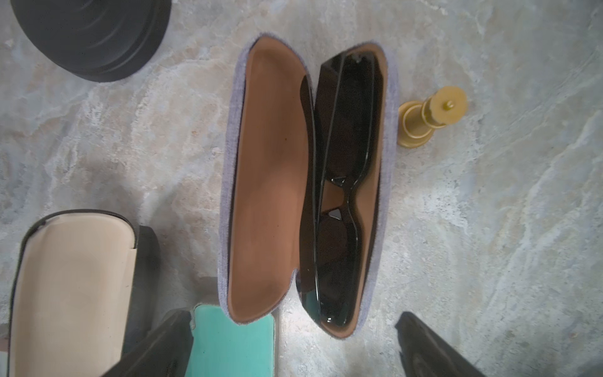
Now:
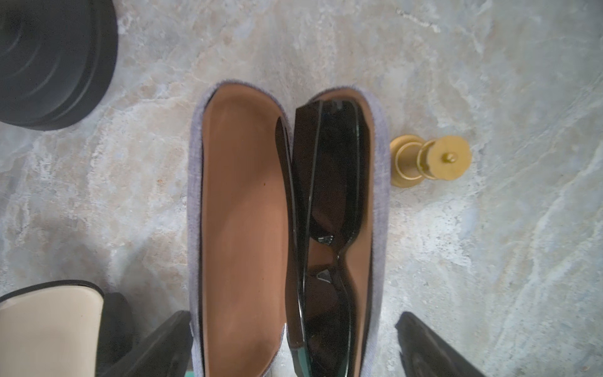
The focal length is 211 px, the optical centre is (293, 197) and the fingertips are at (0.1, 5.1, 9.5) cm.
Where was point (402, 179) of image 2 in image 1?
[409, 138]
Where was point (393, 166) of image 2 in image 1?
[401, 126]
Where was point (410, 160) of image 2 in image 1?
[415, 118]
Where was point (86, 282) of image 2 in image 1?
[120, 215]
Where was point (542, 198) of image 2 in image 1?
[534, 167]
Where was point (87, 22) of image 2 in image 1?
out of view
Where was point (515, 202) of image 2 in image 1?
[510, 170]
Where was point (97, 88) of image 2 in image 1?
[149, 47]
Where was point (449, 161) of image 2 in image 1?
[449, 107]
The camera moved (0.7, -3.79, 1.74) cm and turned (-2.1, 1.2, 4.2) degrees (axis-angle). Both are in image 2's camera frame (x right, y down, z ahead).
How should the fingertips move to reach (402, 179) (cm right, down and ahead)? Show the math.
Same point in image 1: (409, 138)
Lens distortion: small
Corrected for the turn = (409, 138) rotated by (2.1, -1.2, -4.2) degrees = (400, 122)
Shift in y = 122 − 179 = -57 px
Pixels from centre = 122 − 197 = -75 px
Depth = (focal length × move down − pixels from centre × move ahead) ÷ shift = (211 × (-3.79) − (-75) × 1.74) ÷ (-57) = (-799.69 − (-130.5)) ÷ (-57) = -669.19 ÷ (-57) = 11.7 cm
Right of the camera = (x − centre x) × depth ÷ focal length = (402 − 293) × 11.7 ÷ 211 = 6.0 cm
Down from the camera = (y − centre y) × depth ÷ focal length = (179 − 197) × 11.7 ÷ 211 = -1.0 cm
Offset = (right, down, depth) − fingertips = (6.0, -1.0, 11.7) − (0.1, 5.1, 9.5) = (5.9, -6.1, 2.2) cm
Would closing now pinch that exact spot? no
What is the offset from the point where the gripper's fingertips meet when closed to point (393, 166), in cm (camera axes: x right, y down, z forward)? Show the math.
Same point in image 1: (401, 126)
Lens distortion: small
Corrected for the turn = (401, 126) rotated by (2.1, -1.2, -4.2) degrees = (391, 110)
Shift in y = 110 − 166 = -56 px
Pixels from centre = 110 − 197 = -87 px
Depth = (focal length × move down − pixels from centre × move ahead) ÷ shift = (211 × (-3.79) − (-87) × 1.74) ÷ (-56) = (-799.69 − (-151.38)) ÷ (-56) = -648.31 ÷ (-56) = 11.6 cm
Right of the camera ≈ 5.5 cm
Down from the camera ≈ -1.5 cm
Offset = (right, down, depth) − fingertips = (5.5, -1.5, 11.6) − (0.1, 5.1, 9.5) = (5.4, -6.6, 2.1) cm
Would closing now pinch that exact spot? no
